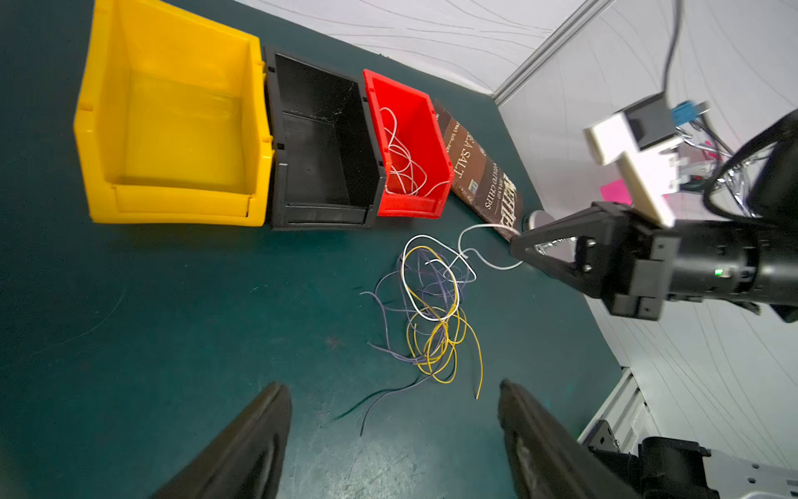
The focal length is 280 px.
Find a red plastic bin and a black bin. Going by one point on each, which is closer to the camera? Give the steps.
Red plastic bin: at (428, 186), depth ≈ 43.4 cm
Black bin: at (328, 184), depth ≈ 36.6 cm
Depths: 36.6 < 43.4
Closer: black bin
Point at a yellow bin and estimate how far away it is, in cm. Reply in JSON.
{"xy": [173, 137], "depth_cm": 28.2}
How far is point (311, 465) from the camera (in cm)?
24.8
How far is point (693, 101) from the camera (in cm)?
52.7
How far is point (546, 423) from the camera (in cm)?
7.3
